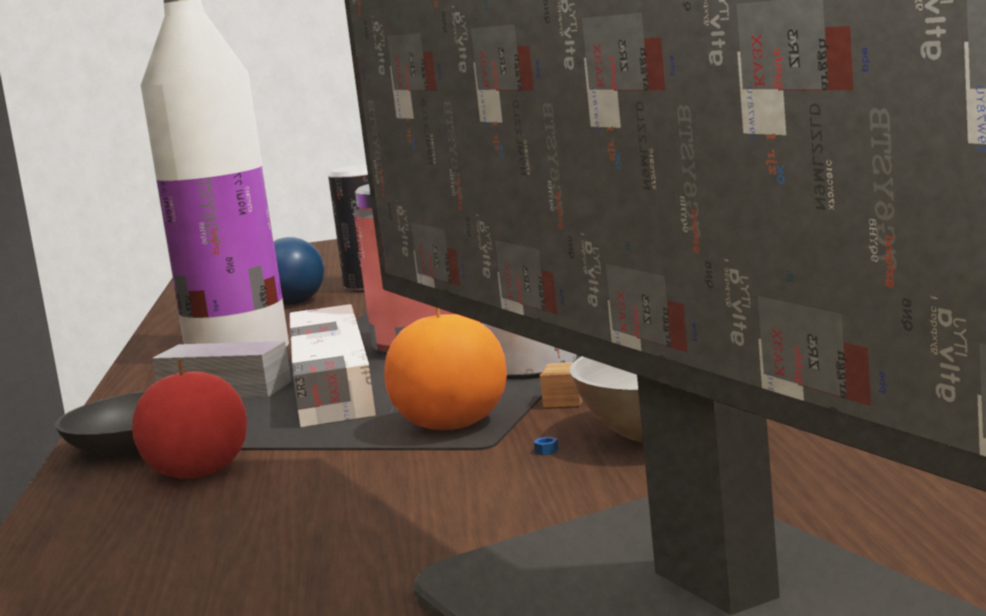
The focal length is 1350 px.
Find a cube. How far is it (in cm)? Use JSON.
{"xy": [558, 387], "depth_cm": 88.7}
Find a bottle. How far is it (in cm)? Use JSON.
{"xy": [211, 183], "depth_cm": 109.1}
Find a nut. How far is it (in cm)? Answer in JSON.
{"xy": [546, 446], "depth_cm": 80.1}
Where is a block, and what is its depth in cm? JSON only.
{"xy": [232, 364], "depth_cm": 99.9}
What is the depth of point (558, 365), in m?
0.90
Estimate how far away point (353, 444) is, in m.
0.86
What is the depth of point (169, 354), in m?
1.02
